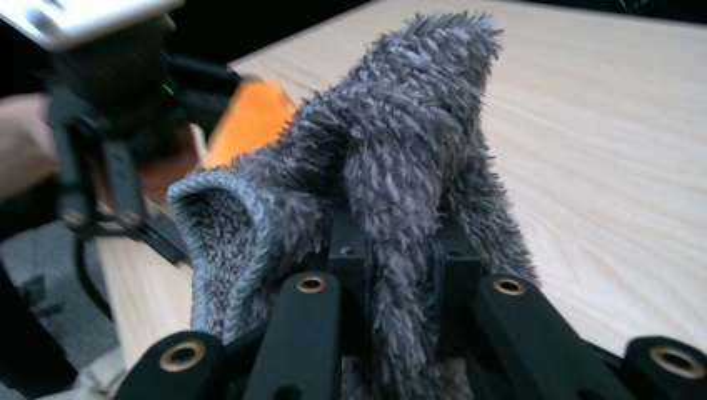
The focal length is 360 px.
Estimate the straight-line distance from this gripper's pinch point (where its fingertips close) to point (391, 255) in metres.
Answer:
0.035

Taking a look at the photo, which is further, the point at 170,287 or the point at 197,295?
the point at 170,287

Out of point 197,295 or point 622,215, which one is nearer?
point 197,295

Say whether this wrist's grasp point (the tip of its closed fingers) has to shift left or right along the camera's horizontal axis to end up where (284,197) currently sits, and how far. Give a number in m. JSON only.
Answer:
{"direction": "left", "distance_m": 0.025}

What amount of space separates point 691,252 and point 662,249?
13 mm

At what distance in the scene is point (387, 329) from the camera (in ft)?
0.241

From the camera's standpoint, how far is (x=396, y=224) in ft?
0.258

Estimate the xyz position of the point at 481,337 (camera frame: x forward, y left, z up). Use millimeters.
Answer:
(66, -23, -25)

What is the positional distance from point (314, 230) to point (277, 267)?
0.040 ft

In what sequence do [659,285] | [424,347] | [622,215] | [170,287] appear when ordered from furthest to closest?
[170,287] → [622,215] → [659,285] → [424,347]

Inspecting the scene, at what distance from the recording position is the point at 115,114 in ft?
0.597

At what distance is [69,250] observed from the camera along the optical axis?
1.380m

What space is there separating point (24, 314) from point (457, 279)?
0.513 metres

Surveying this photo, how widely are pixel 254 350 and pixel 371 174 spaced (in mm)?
43

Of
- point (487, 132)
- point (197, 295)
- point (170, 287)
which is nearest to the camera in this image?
point (197, 295)

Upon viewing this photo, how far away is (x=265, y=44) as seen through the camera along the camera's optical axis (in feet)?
2.241

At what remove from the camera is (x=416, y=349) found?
73 mm

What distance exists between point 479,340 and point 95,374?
15.07 inches

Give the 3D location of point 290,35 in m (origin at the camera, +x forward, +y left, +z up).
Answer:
(0.690, 0.118, 0.313)

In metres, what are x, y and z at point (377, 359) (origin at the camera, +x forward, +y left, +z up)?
(0.074, -0.005, -0.033)

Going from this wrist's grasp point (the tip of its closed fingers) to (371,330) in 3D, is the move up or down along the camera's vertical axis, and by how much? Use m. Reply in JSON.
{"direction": "down", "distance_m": 0.021}

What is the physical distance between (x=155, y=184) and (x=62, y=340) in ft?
4.032

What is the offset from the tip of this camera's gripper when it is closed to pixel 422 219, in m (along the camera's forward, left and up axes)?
(-0.033, -0.006, 0.002)

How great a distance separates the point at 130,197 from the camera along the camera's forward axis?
16.5 centimetres

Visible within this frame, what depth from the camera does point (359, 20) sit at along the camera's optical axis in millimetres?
591

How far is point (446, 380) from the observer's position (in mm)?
78

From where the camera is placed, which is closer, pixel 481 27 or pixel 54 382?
pixel 481 27
